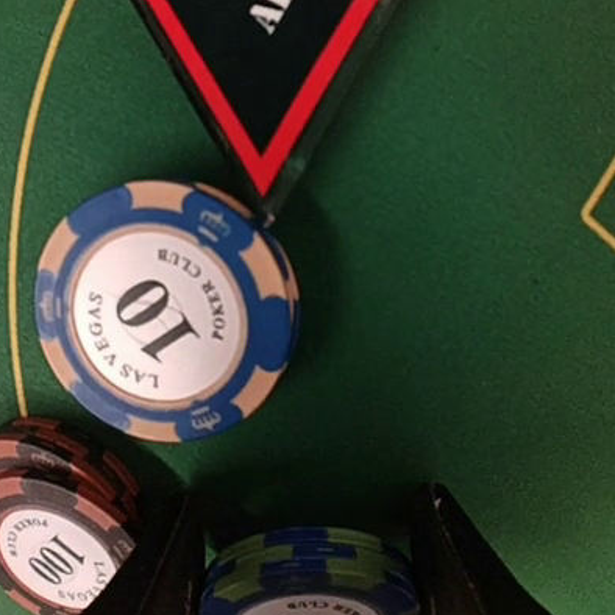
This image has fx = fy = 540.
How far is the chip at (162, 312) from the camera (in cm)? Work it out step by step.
Real size ≈ 3.9 cm
Opposite edges: (112, 191), (213, 433)
Apparent size = √((213 - 112)² + (433 - 191)²) = 262 px
Distance from the camera = focal length × real size / apparent size = 540 × 3.9 / 262 = 8.0 cm
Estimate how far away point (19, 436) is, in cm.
8.6
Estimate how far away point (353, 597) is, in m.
0.08
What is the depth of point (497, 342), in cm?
8.8
